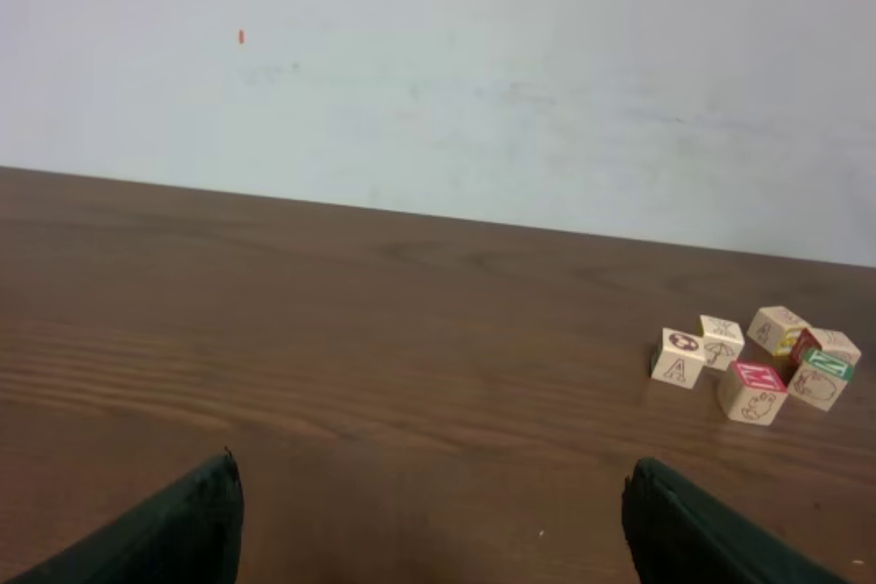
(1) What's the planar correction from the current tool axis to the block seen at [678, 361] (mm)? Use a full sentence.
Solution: Aligning the claw with the block seen at [678, 361] in the gripper frame takes 176 millimeters right and 139 millimeters down.
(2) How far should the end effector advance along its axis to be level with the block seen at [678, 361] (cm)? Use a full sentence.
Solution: The along-axis distance from the fingertips to the block seen at [678, 361] works out to 25.4 centimeters.
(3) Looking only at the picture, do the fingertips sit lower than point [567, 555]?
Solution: No.
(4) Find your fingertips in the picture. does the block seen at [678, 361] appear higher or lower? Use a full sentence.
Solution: The block seen at [678, 361] is higher in the picture.
